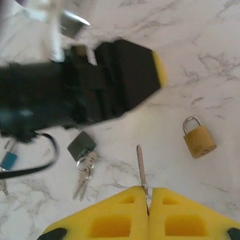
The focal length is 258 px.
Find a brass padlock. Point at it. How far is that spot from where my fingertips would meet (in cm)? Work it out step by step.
Where the fingertips would meet: pixel (148, 202), depth: about 9.3 cm
Brass padlock: pixel (199, 137), depth: about 24.6 cm
Forward = object depth - fingertip depth = 24.6 - 9.3 = 15.3 cm
Right of the fingertips: about 5.0 cm
Down from the fingertips: about -0.3 cm
Total distance = sqrt(forward^2 + right^2 + down^2) = sqrt(15.3^2 + 5.0^2 + (-0.3)^2) = 16.1 cm
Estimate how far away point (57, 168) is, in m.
0.34
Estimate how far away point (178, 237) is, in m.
0.06
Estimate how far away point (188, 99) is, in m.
0.29
